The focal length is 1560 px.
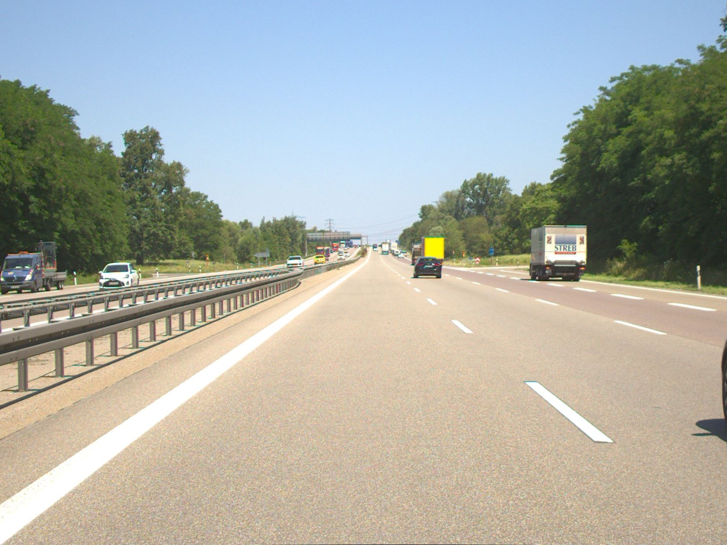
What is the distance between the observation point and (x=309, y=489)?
1018 cm

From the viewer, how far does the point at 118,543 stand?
8.13m

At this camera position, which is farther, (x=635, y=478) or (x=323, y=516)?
(x=635, y=478)

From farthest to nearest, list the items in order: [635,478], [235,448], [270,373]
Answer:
[270,373]
[235,448]
[635,478]

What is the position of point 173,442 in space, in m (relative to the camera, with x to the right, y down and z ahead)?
(-1.54, 1.37, 12.66)

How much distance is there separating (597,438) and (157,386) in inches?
252

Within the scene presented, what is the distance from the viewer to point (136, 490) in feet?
33.3

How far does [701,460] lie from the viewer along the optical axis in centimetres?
1158

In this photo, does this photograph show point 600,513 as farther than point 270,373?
No

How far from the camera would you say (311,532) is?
28.3ft

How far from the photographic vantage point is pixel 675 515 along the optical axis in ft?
30.3

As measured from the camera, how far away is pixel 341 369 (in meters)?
20.5

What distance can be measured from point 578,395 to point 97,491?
26.3 feet

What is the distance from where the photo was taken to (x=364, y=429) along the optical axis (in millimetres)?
13593

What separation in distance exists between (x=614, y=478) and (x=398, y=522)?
2485 mm

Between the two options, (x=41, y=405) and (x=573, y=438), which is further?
(x=41, y=405)

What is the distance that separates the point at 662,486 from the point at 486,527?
6.79 feet

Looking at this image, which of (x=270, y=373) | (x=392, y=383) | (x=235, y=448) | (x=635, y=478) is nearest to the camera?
(x=635, y=478)

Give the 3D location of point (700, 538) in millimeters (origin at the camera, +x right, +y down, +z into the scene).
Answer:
(1833, 1440, 8444)

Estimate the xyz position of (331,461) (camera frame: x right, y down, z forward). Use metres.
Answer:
(-0.24, 1.38, 11.48)

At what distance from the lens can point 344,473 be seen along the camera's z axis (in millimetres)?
10876

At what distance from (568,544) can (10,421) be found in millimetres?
7385

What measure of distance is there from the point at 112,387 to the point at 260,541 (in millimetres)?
9589
